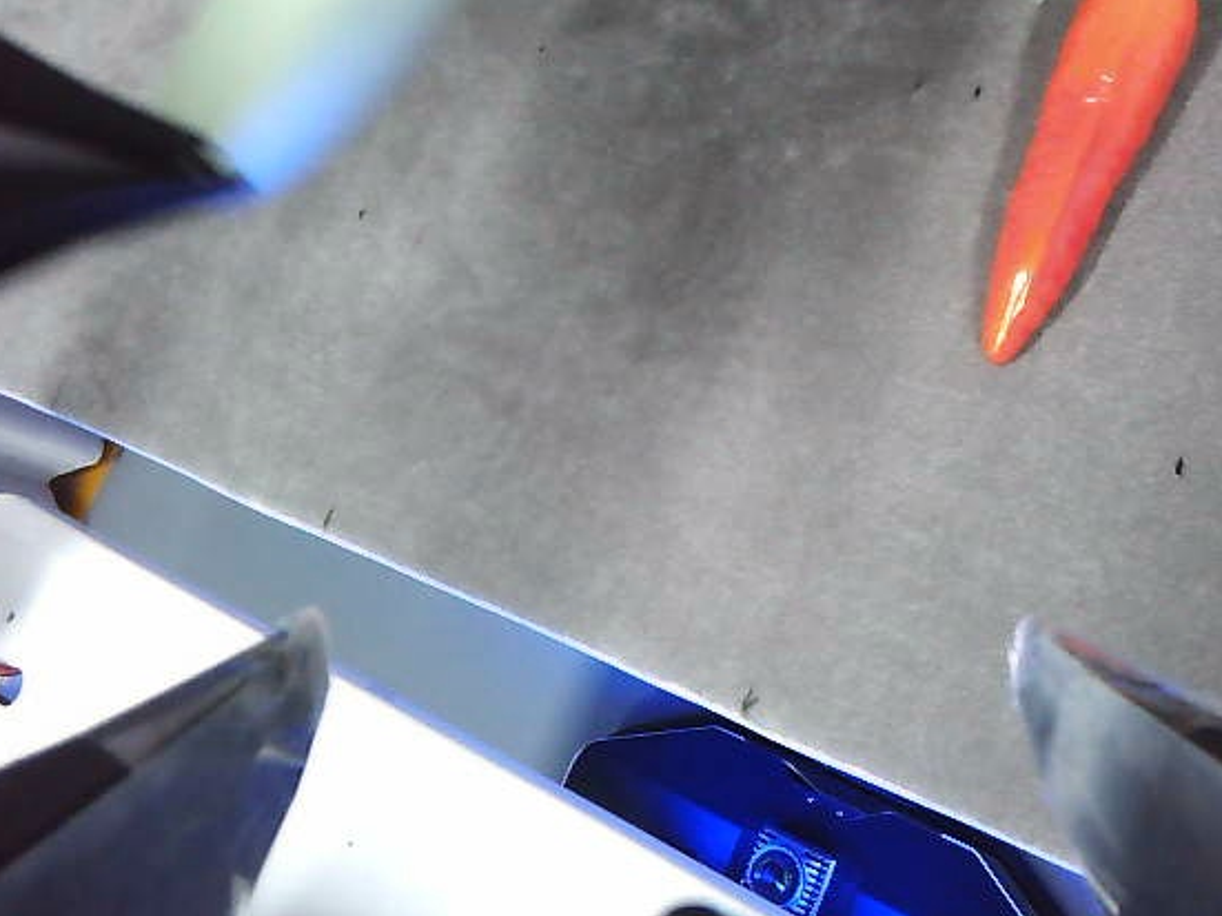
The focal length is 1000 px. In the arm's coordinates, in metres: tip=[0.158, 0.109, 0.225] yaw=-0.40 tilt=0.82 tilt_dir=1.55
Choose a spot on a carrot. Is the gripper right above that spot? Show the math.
Carrot: pixel (1132, 34)
Spot straight below the gripper: (923, 772)
Error right in the image ≈ 0.094 m
Error up in the image ≈ 0.225 m
Image right, in the arm's axes = (cos(yaw), sin(yaw)) = (cos(-0.40), sin(-0.40)) = (0.921, -0.389)
Image up, in the arm's axes = (-sin(yaw), cos(yaw)) = (0.389, 0.921)
Move = error right × image right + error up × image up = 0.094 × (0.921, -0.389) + 0.225 × (0.389, 0.921) = (0.174, 0.171) m
Target = tip + move = (0.158, 0.109) + (0.174, 0.171) = (0.332, 0.280) m
Distance to move = √(0.174² + 0.171²) = 0.244 m
Lined up (within 0.02 m)? 0.244 ≥ 0.02, so no
